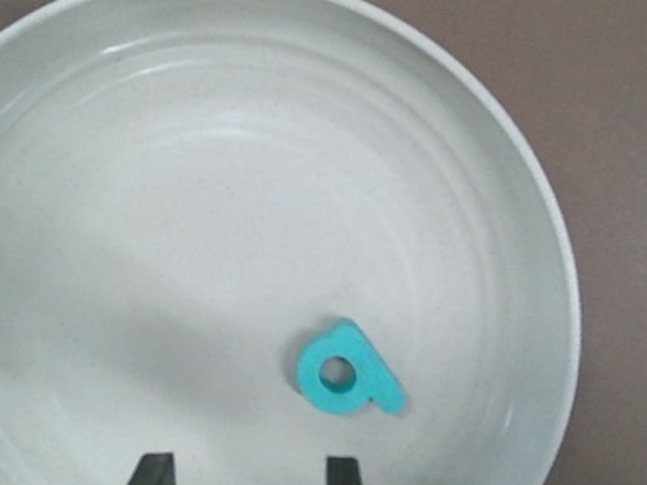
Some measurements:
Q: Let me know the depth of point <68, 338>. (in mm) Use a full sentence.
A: Point <68, 338> has a depth from the camera of 210 millimeters.
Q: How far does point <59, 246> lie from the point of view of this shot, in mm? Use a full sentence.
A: From where the picture was taken, point <59, 246> is about 205 millimeters away.
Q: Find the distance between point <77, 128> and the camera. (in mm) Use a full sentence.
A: The camera is separated from point <77, 128> by 197 millimeters.
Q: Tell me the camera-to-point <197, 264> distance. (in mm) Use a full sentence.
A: Point <197, 264> sits 208 millimeters from the camera.
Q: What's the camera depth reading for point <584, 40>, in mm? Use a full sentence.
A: The estimated depth of point <584, 40> from the camera is 205 millimeters.
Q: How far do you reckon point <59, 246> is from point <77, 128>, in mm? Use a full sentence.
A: A straight line from point <59, 246> to point <77, 128> would be 35 millimeters long.
